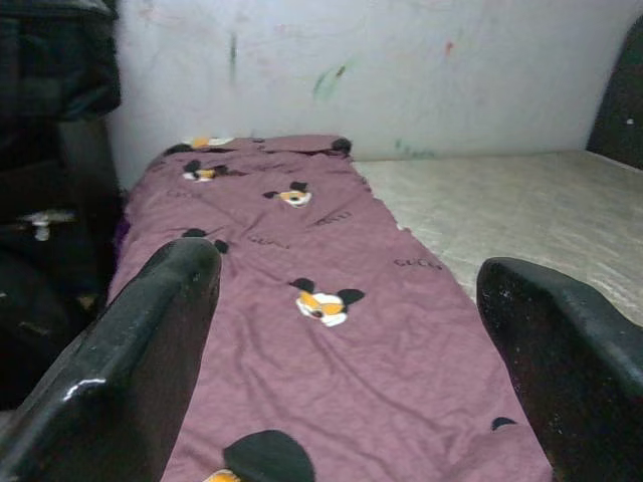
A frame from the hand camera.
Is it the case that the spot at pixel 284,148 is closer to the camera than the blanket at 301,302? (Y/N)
N
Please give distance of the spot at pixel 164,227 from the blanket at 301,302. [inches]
Straight-line distance, the spot at pixel 164,227 to the blanket at 301,302: 15.6 inches.
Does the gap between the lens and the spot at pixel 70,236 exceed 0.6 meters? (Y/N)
Y
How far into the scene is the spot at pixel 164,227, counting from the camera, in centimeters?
From where the picture was taken, the spot at pixel 164,227 is about 89.5 centimeters away.
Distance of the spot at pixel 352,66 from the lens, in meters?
The spot at pixel 352,66 lies at roughly 1.312 meters from the camera.
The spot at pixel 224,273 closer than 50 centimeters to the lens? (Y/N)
N
